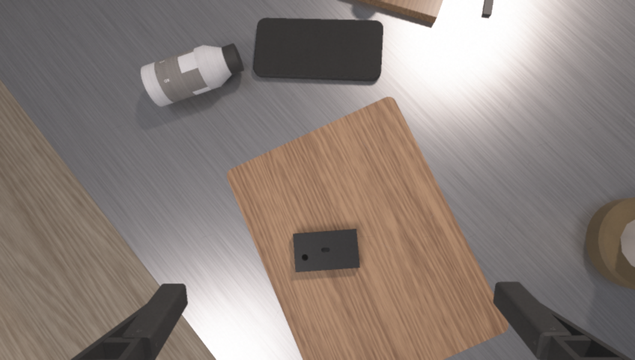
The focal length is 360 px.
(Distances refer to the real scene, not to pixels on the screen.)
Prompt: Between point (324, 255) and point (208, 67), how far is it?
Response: Approximately 8.9 in

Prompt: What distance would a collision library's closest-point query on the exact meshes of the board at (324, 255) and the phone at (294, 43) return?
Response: Approximately 6.4 in

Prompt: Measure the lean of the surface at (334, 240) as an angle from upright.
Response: Approximately 90°

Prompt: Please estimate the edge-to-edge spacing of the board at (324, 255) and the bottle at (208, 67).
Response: Approximately 7.0 in

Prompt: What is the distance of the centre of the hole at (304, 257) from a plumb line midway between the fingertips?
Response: Approximately 1.7 in

